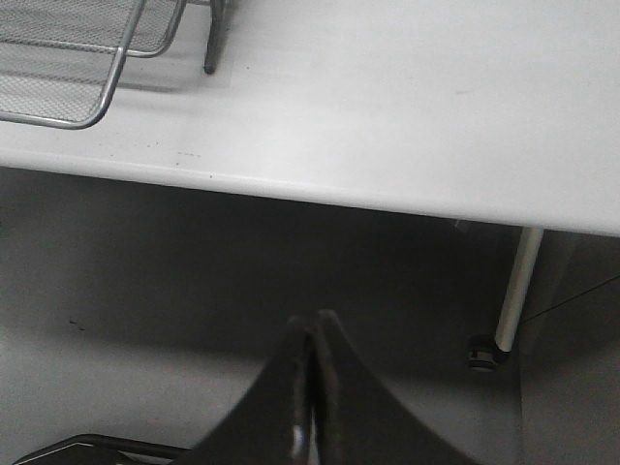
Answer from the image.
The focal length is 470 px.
[request] i need the depth for pixel [118, 327]
[reply] Around 1034 mm.
[request] Please tell me the depth of pixel [3, 162] as seen from the camera.
[reply] Around 421 mm.
[request] For this image, determine the depth of pixel [405, 46].
[reply] Around 469 mm.
